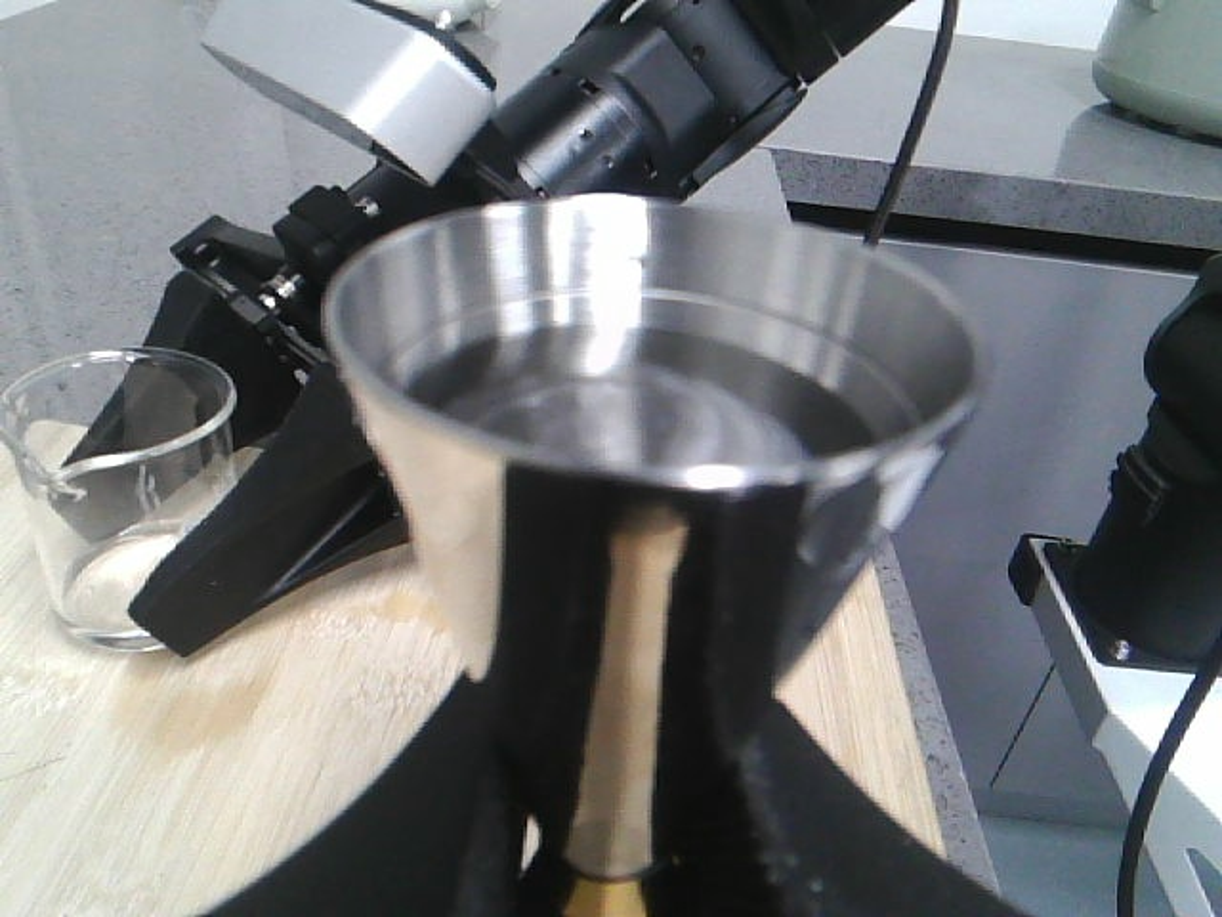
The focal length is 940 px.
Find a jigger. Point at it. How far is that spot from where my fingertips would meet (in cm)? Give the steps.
Where the fingertips would meet: pixel (608, 688), depth ≈ 11.6 cm
Jigger: pixel (652, 419), depth ≈ 9.7 cm
Ahead = object depth − fingertip depth = 9.7 − 11.6 = -1.9 cm
Right of the fingertips ≈ 0.5 cm
Down from the fingertips ≈ -3.3 cm
Straight-line distance = √(ahead² + right² + down²) = √((-1.9)² + 0.5² + (-3.3)²) = 3.8 cm
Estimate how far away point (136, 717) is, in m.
0.22
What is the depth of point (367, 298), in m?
0.08
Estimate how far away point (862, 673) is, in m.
0.25
